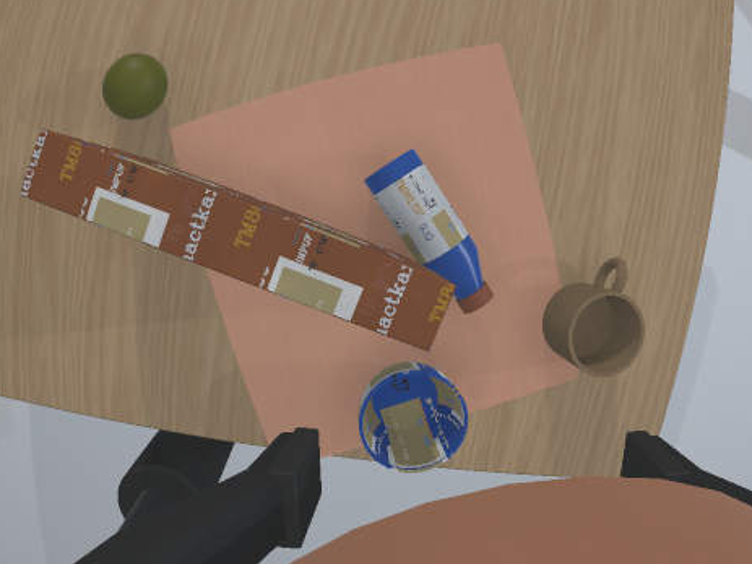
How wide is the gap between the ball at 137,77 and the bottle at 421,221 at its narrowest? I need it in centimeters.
18.3 cm
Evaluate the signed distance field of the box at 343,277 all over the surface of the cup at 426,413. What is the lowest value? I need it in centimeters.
4.5 cm
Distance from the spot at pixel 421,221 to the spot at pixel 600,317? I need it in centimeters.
20.1 cm
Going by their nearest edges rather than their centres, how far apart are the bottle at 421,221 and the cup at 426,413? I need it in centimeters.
5.2 cm
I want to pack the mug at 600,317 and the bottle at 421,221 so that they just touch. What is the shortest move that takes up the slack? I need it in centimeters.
6.1 cm
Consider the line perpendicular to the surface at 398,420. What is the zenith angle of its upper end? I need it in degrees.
2°
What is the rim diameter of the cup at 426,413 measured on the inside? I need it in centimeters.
8.2 cm
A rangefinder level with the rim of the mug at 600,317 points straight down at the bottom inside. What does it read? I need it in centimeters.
5.2 cm
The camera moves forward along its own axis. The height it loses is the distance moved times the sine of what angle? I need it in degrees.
82°
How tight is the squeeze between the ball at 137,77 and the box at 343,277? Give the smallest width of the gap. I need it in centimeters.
3.0 cm
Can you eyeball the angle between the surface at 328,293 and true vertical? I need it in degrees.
90°
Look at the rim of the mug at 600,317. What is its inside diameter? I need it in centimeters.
6.8 cm
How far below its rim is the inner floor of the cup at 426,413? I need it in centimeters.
5.8 cm
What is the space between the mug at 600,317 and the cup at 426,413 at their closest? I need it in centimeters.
9.8 cm
